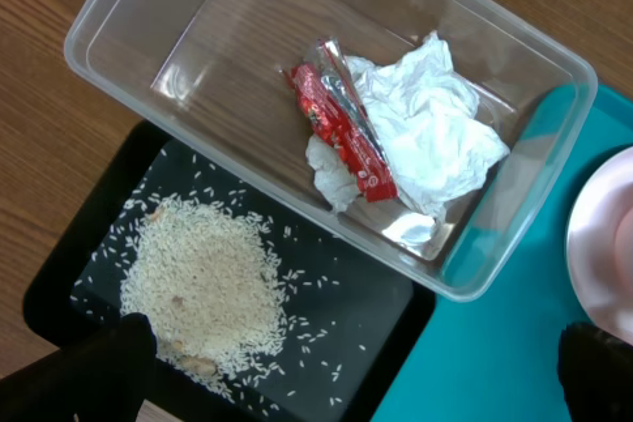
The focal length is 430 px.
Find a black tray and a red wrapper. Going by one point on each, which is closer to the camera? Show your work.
Black tray: pixel (379, 306), depth: about 36.2 cm
Red wrapper: pixel (319, 77), depth: about 32.3 cm
Compare the depths: 32.3 < 36.2
Closer: red wrapper
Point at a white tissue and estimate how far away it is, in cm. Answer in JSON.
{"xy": [443, 148], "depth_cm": 34.8}
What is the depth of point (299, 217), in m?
0.362
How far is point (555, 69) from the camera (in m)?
0.301
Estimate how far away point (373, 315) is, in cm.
36.2
